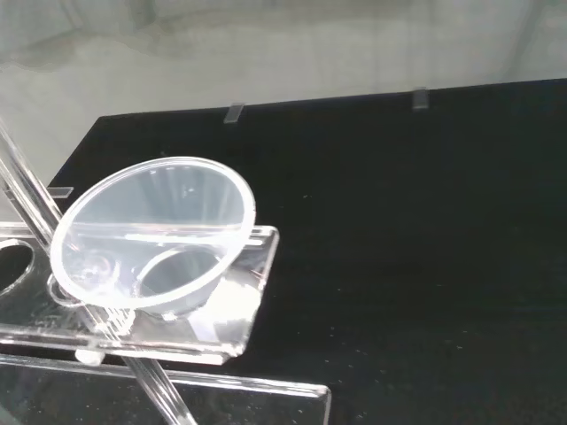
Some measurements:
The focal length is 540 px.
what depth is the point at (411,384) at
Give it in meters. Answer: 0.40 m
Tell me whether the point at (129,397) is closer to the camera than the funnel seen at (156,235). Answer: no
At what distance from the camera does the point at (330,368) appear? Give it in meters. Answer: 0.42 m
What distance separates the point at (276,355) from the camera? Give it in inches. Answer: 17 in
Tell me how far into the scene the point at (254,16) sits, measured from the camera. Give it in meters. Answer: 0.99 m
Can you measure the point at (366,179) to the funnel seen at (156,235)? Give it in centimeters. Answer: 35 cm
